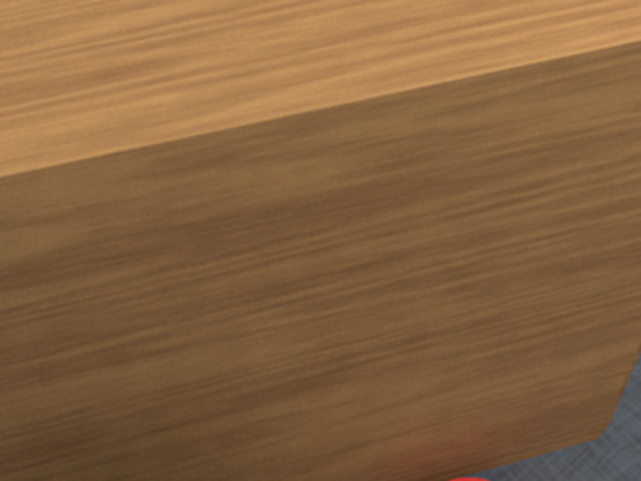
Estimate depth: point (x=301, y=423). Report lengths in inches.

13.5 in

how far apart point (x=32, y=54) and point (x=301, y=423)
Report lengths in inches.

7.4 in

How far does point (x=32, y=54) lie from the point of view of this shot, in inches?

9.3 in

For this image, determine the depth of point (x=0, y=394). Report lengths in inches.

10.8 in

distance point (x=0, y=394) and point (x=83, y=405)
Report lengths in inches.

1.2 in

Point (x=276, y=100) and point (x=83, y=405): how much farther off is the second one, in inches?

3.1 in

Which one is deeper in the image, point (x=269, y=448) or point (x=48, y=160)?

point (x=269, y=448)

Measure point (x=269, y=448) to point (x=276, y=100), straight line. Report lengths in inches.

7.6 in

